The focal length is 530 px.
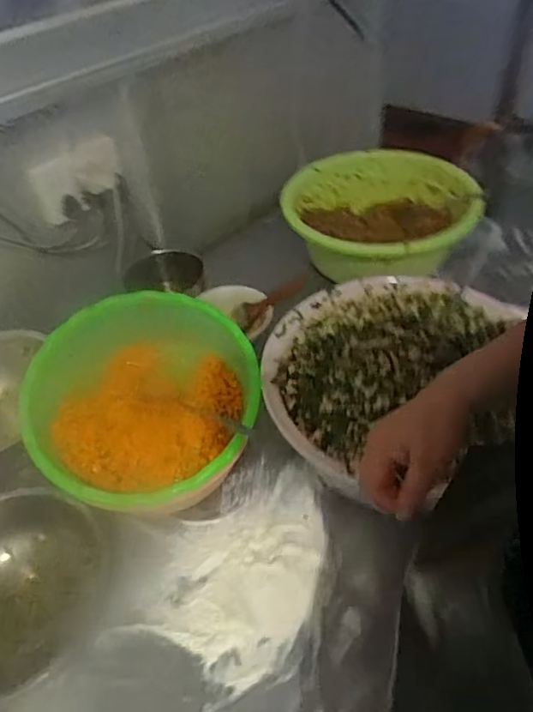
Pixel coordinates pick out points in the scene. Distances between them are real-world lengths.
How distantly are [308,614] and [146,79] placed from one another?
2.916 ft

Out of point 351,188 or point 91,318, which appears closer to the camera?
point 91,318

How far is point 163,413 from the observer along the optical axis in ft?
2.33

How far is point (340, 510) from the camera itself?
686mm

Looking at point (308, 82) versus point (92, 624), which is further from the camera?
point (308, 82)

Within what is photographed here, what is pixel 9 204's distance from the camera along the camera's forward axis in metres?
0.80

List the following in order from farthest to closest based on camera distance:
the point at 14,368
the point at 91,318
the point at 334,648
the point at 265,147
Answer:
the point at 265,147 > the point at 14,368 > the point at 91,318 > the point at 334,648

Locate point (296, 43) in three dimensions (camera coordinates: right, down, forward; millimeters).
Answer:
(62, -656, 1113)

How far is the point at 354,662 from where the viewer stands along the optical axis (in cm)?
56.0

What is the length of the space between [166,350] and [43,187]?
0.34 metres

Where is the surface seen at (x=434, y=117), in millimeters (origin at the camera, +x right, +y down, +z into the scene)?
(652, -924, 2050)

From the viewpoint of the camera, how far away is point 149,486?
0.65 metres

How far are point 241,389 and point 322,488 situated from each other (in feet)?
0.57

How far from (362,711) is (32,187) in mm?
827

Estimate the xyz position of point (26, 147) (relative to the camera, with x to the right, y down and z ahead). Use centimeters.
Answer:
(-35.8, -30.9, 78.9)

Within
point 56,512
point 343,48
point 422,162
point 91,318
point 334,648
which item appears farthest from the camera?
point 343,48

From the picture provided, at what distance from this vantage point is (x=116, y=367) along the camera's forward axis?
752 millimetres

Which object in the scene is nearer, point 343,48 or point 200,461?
point 200,461

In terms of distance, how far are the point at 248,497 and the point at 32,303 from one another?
0.55 meters

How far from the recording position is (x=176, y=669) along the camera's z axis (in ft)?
1.86

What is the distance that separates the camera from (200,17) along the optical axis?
1012 mm

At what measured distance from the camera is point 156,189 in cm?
130.1

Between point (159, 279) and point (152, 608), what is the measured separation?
624mm
